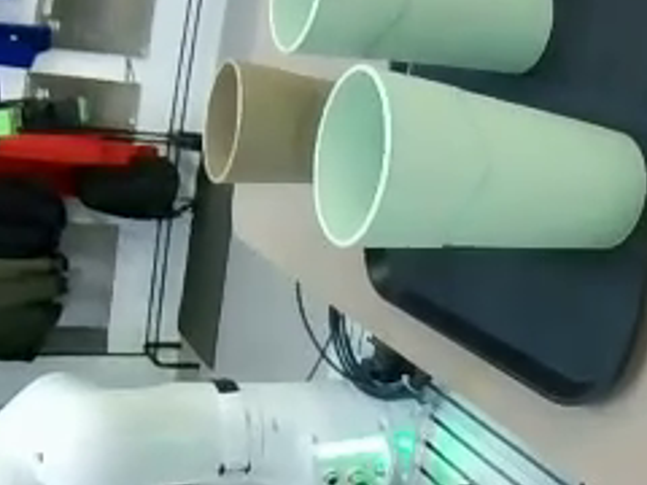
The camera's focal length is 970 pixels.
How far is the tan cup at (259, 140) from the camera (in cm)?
66.1
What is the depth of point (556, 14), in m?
0.572
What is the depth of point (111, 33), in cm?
395.9
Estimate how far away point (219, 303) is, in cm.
402.2
